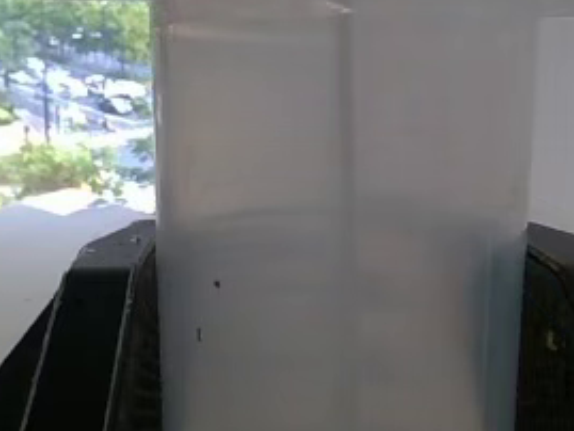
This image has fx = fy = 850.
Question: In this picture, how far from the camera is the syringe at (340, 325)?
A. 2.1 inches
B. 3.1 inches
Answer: B.

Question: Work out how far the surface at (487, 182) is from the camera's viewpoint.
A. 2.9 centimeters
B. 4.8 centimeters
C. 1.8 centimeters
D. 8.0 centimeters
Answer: D.

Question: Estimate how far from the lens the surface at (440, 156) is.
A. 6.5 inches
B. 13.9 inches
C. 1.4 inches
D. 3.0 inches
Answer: D.

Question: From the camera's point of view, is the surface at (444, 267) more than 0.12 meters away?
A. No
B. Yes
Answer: A.

